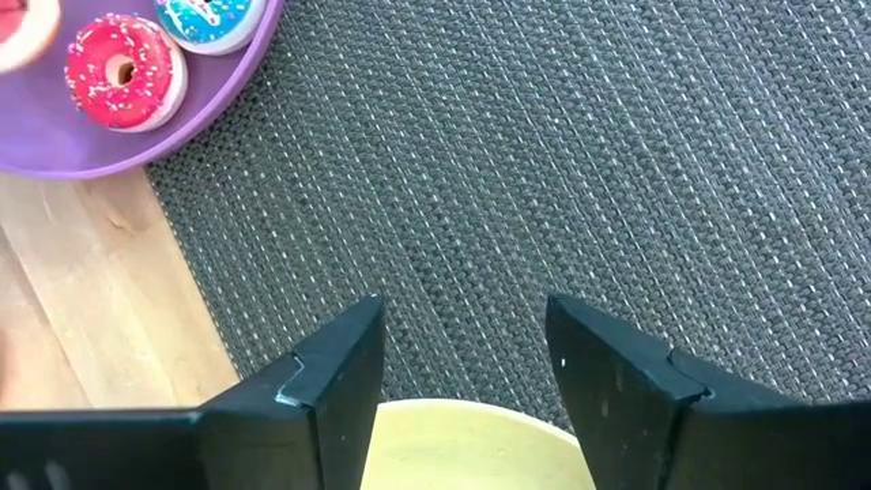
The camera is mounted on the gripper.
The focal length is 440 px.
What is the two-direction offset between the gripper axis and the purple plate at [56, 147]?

18 centimetres to the left, 3 centimetres up

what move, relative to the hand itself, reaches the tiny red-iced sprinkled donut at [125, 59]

14 centimetres to the left, 6 centimetres up, 10 centimetres forward

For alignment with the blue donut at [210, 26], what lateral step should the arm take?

10 centimetres to the left

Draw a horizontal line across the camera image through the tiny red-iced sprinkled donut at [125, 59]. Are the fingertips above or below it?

below

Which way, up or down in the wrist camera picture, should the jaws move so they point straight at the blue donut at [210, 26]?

up

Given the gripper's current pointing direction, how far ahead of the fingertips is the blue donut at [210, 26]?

10 centimetres

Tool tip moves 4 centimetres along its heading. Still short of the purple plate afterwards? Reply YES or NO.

YES

